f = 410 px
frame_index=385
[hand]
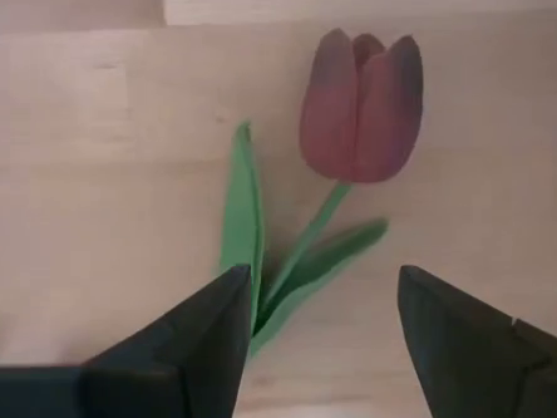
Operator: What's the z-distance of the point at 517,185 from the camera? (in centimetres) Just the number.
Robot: 15
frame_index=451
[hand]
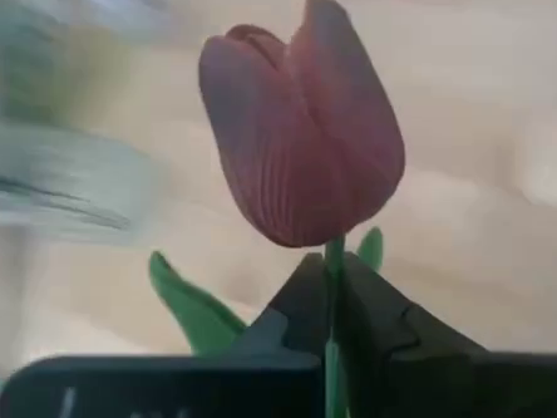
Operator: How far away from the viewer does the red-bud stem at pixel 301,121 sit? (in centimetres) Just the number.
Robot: 9
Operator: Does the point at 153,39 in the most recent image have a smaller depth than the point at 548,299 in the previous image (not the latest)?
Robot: No.
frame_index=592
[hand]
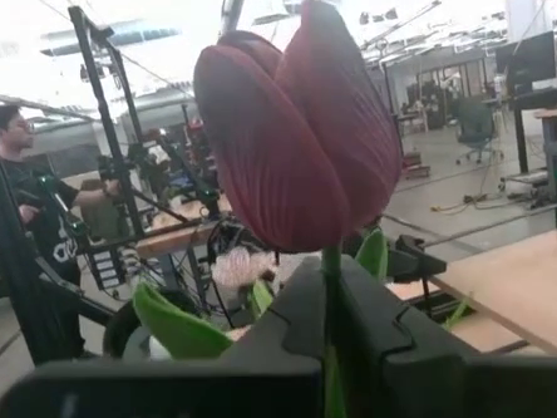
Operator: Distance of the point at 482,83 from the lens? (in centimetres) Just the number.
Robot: 445
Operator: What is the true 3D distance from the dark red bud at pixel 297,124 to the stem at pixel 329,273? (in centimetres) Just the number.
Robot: 3
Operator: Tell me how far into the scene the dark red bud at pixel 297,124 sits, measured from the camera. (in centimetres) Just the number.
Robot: 8
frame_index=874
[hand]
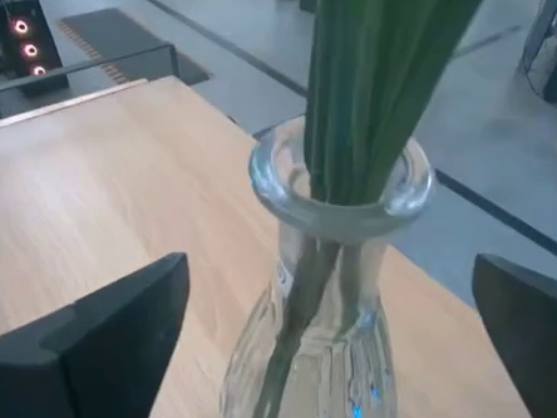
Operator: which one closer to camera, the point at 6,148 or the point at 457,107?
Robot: point at 6,148
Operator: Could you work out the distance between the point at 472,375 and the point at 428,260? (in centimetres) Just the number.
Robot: 134
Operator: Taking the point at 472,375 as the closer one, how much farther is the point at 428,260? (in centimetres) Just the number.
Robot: 125
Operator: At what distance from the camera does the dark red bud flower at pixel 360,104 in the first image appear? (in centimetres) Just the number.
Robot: 12
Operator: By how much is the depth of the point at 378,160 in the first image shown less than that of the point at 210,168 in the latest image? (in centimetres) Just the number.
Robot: 16
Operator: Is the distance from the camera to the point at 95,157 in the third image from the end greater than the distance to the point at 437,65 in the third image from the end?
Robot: Yes.
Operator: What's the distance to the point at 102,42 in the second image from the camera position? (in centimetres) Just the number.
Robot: 30
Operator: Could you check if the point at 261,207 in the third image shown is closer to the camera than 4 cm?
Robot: No.
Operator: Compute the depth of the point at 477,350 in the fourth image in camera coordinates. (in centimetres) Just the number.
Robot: 19
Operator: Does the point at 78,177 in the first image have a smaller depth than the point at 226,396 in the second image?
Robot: No.
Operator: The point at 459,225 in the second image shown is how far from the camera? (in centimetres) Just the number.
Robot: 20
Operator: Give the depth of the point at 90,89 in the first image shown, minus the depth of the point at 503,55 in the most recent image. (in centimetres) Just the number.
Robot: -256
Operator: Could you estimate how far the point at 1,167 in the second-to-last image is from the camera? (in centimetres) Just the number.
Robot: 52
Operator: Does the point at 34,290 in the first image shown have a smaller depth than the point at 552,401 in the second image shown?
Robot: No.
